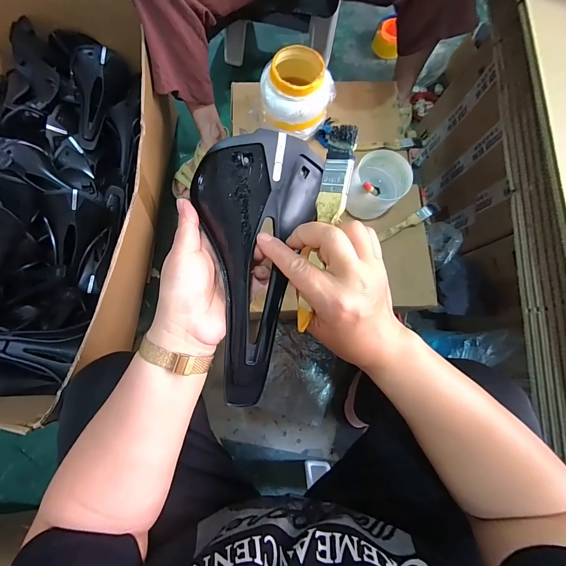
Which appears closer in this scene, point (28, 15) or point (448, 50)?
point (28, 15)

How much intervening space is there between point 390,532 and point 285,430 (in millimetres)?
482

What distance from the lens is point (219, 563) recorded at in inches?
9.80

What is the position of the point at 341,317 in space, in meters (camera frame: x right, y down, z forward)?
(0.042, 0.025, 0.238)

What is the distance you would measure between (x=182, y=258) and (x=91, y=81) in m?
0.690

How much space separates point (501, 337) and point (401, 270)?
0.746 feet

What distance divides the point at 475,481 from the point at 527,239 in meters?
0.399

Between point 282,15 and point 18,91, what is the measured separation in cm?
66.8

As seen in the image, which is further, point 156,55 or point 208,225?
point 156,55

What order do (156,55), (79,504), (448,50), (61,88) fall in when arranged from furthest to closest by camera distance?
(448,50) > (61,88) > (156,55) > (79,504)

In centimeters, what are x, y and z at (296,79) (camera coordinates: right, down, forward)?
(2.3, -36.9, 54.3)

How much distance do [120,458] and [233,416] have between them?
1.787 ft

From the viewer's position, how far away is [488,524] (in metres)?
0.289

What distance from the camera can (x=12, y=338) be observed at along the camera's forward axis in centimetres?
58.4

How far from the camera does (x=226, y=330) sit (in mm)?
276

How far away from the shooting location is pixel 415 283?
0.604 meters

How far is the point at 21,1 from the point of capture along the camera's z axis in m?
0.553

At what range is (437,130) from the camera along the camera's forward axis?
823 millimetres

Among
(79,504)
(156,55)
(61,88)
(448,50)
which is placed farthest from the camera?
(448,50)

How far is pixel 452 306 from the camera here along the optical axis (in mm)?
697

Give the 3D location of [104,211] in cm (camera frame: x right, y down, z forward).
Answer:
(-39.2, -15.7, 63.4)

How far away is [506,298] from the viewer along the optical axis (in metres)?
0.662

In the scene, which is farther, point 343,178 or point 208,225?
point 208,225
